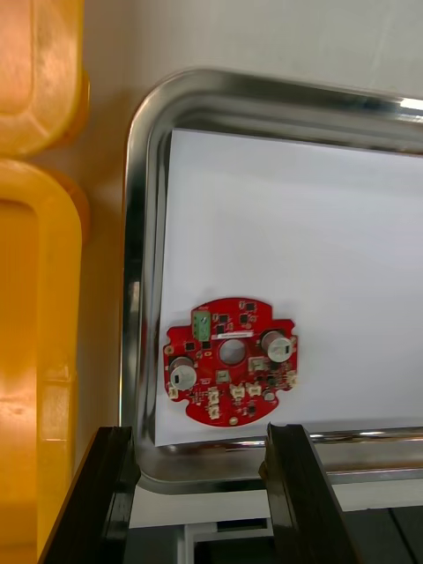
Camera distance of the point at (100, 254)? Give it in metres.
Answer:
0.204 m
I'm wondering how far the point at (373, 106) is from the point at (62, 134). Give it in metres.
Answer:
0.149 m
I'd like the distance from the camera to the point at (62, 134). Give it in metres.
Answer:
0.123 m
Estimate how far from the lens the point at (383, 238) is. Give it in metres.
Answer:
0.230 m
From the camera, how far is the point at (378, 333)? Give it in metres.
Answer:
0.253 m
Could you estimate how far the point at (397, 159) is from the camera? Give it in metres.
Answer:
0.214 m
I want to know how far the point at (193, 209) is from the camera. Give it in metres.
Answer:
0.203 m
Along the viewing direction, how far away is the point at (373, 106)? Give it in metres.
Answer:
0.173 m
